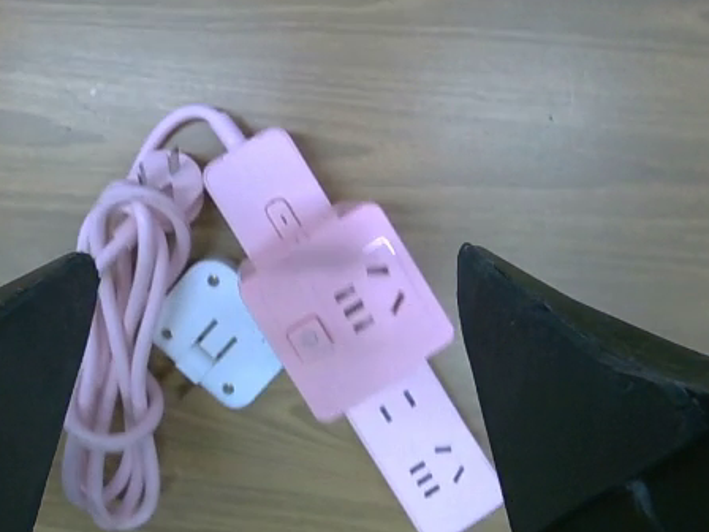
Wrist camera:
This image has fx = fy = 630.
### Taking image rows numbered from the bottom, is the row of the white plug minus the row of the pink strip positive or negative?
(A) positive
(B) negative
A

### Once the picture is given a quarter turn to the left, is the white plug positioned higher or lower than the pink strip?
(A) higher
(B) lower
B

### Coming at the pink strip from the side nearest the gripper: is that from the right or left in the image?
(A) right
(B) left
B

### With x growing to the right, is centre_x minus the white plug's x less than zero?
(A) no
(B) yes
A

